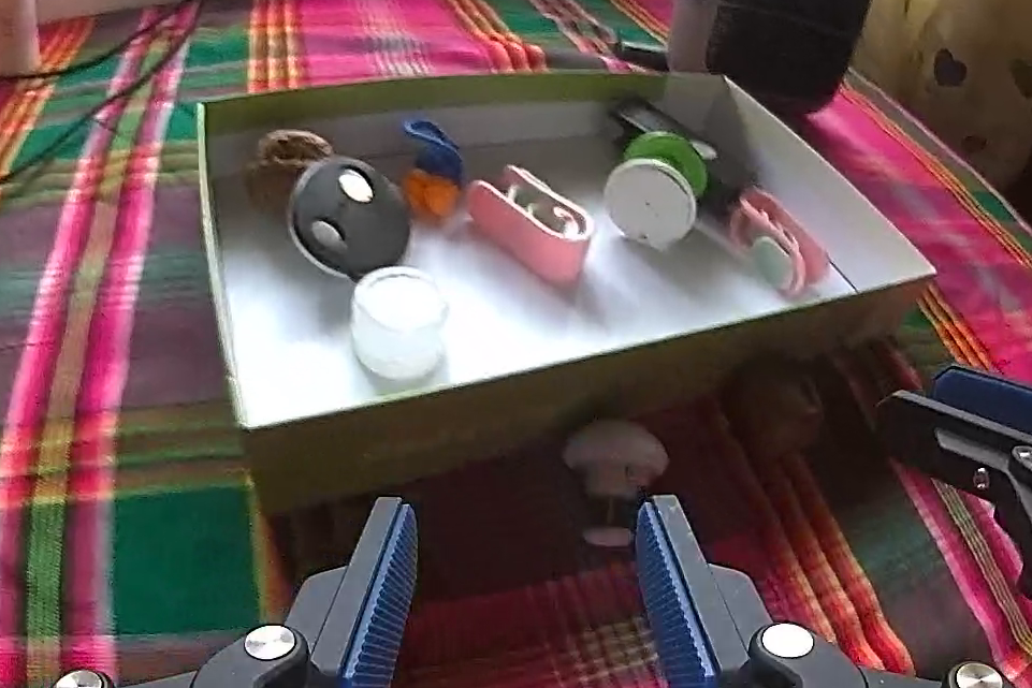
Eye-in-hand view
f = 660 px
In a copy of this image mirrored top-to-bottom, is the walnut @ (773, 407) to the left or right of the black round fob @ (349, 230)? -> right
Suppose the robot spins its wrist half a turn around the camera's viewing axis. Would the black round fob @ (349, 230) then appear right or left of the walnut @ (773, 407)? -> right
